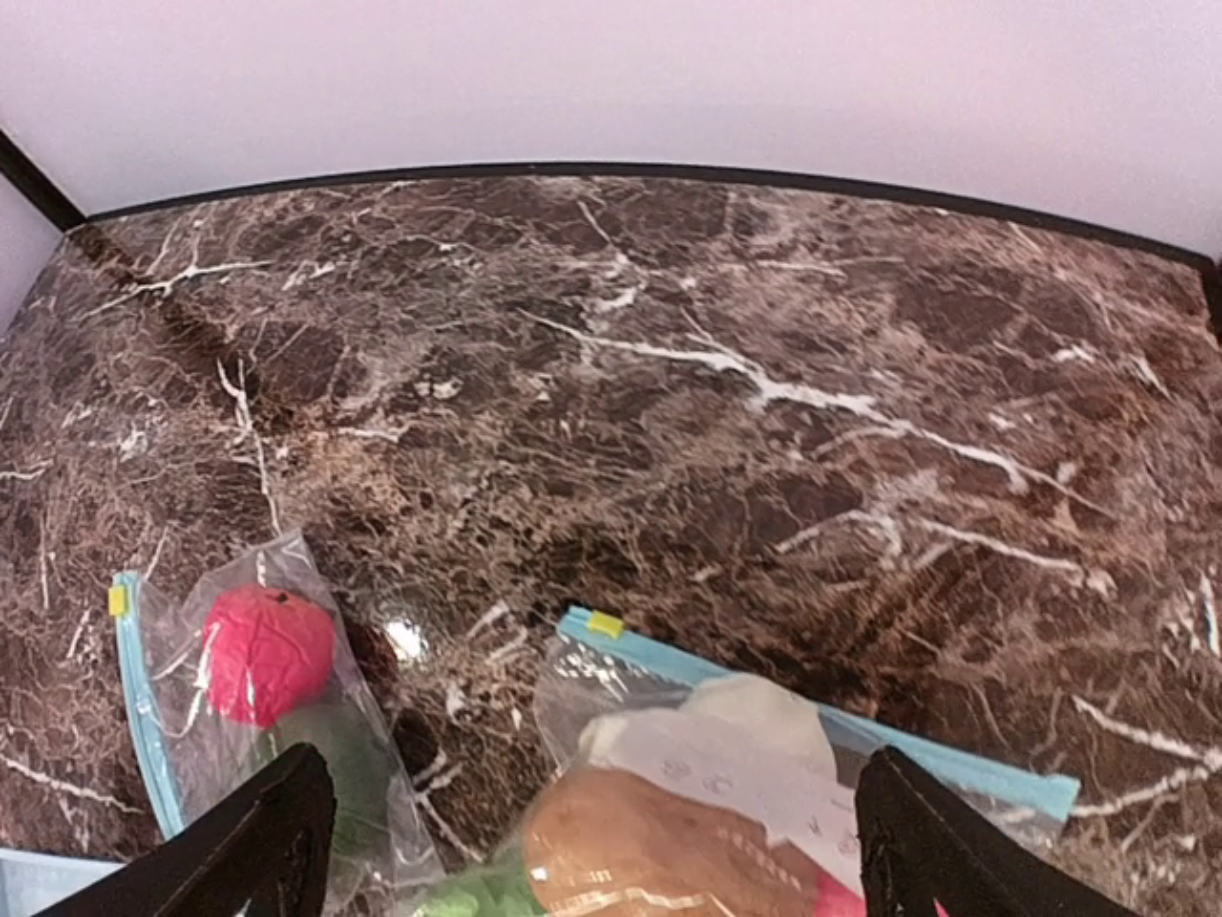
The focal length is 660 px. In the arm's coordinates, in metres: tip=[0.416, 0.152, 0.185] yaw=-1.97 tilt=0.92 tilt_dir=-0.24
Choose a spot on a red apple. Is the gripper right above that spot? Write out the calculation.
Red apple: at (268, 654)
Spot straight below the gripper: (655, 777)
Offset right in the image ≈ -0.167 m
Offset up in the image ≈ 0.040 m
Image right, in the arm's axes = (cos(yaw), sin(yaw)) = (cos(-1.97), sin(-1.97)) = (-0.389, -0.921)
Image up, in the arm's axes = (-sin(yaw), cos(yaw)) = (0.921, -0.389)
Move = offset right × image right + offset up × image up = -0.167 × (-0.389, -0.921) + 0.040 × (0.921, -0.389) = (0.102, 0.138) m
Target = tip + move = (0.416, 0.152) + (0.102, 0.138) = (0.518, 0.290) m
Distance to move = √(0.102² + 0.138²) = 0.172 m
Lined up (within 0.02 m)? 0.172 ≥ 0.02, so no
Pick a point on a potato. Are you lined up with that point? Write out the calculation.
Potato: at (631, 851)
Spot straight below the gripper: (655, 777)
Offset right in the image ≈ -0.005 m
Offset up in the image ≈ -0.019 m
Image right, in the arm's axes = (cos(yaw), sin(yaw)) = (cos(-1.97), sin(-1.97)) = (-0.389, -0.921)
Image up, in the arm's axes = (-sin(yaw), cos(yaw)) = (0.921, -0.389)
Move = offset right × image right + offset up × image up = -0.005 × (-0.389, -0.921) + (-0.019) × (0.921, -0.389) = (-0.016, 0.012) m
Target = tip + move = (0.416, 0.152) + (-0.016, 0.012) = (0.400, 0.164) m
Distance to move = √((-0.016)² + 0.012²) = 0.02000 m
Lined up (within 0.02 m)? 0.02000 ≥ 0.02, so no
